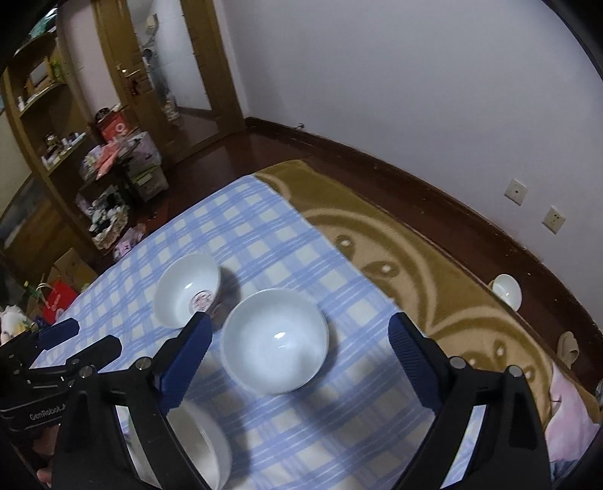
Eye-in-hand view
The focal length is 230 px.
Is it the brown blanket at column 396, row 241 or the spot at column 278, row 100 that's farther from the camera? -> the spot at column 278, row 100
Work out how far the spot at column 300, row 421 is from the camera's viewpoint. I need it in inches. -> approx. 7.9 inches
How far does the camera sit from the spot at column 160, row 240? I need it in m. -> approx. 0.407 meters
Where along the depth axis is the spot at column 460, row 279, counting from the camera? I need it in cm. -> approx. 28.3 centimeters
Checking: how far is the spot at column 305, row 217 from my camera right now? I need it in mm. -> approx. 390 millimeters
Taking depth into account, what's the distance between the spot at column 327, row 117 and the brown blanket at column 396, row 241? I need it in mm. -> approx. 1147 millimeters
